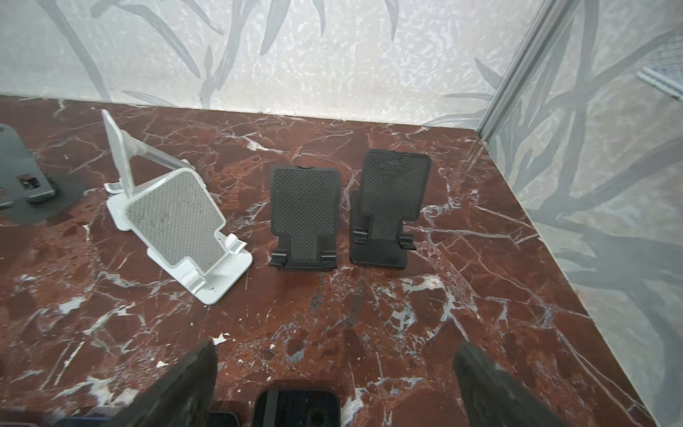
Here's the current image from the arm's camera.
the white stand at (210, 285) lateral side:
left
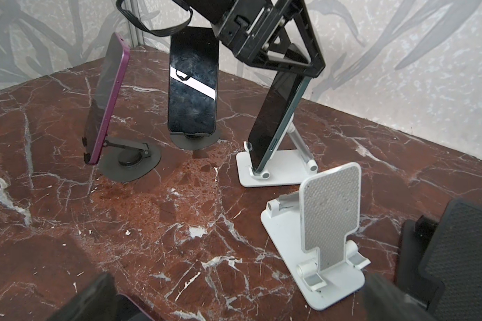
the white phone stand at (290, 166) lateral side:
right
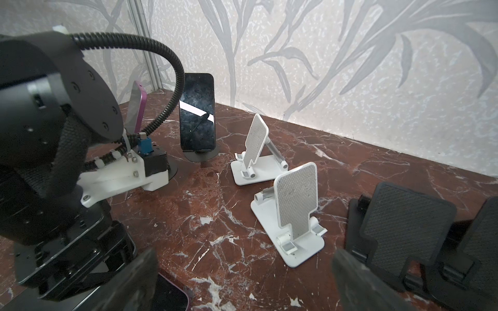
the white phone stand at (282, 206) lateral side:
right
